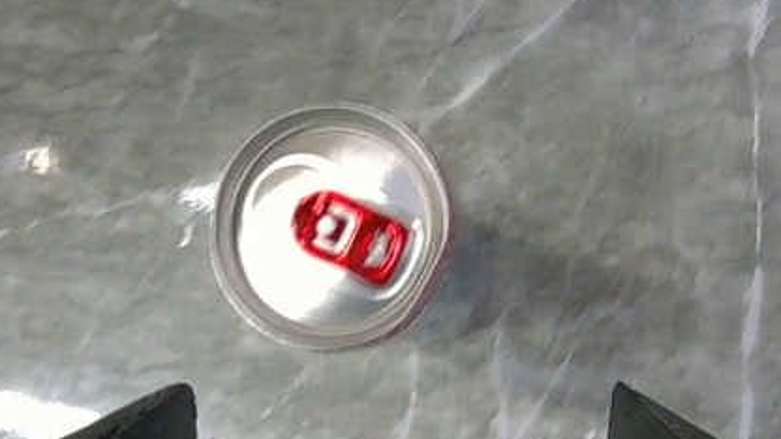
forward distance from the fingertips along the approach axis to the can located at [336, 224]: 3.1 centimeters
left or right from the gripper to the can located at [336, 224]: Left
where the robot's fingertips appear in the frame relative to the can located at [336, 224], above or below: Below
